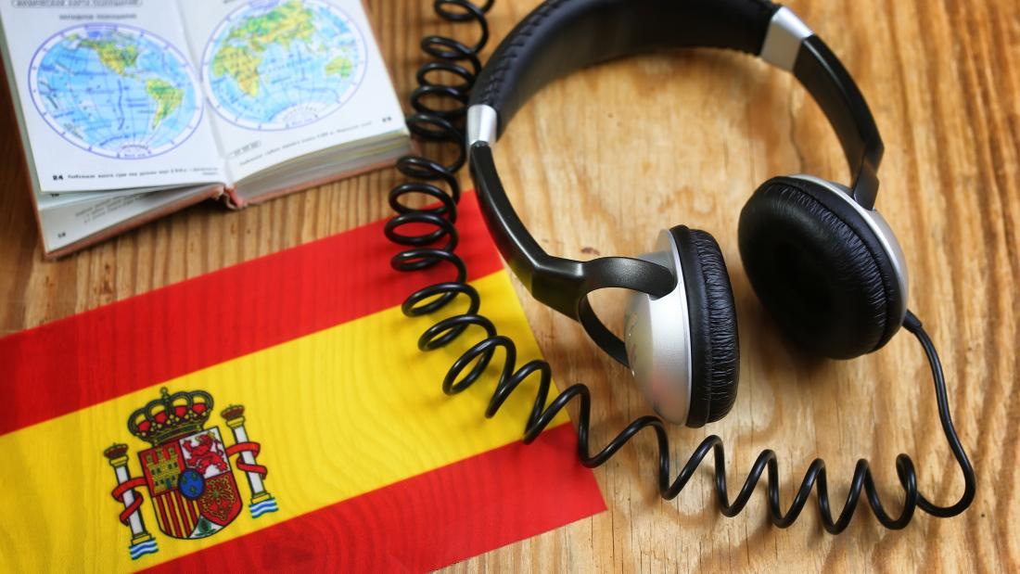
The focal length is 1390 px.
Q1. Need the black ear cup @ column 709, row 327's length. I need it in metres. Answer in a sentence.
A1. End to end, the black ear cup @ column 709, row 327 spans about 0.07 metres.

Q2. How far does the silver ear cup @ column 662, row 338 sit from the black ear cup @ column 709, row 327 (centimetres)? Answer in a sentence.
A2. The black ear cup @ column 709, row 327 and the silver ear cup @ column 662, row 338 are 2 centimetres apart.

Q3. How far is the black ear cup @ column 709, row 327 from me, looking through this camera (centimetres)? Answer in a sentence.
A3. The black ear cup @ column 709, row 327 is at a depth of 54 centimetres.

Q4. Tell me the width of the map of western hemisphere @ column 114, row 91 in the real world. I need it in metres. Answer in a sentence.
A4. The true width of the map of western hemisphere @ column 114, row 91 is 0.08 metres.

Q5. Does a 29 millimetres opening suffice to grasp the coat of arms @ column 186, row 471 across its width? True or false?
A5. False

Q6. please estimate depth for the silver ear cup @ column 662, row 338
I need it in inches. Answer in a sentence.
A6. In camera coordinates, the silver ear cup @ column 662, row 338 has a depth of 21 inches.

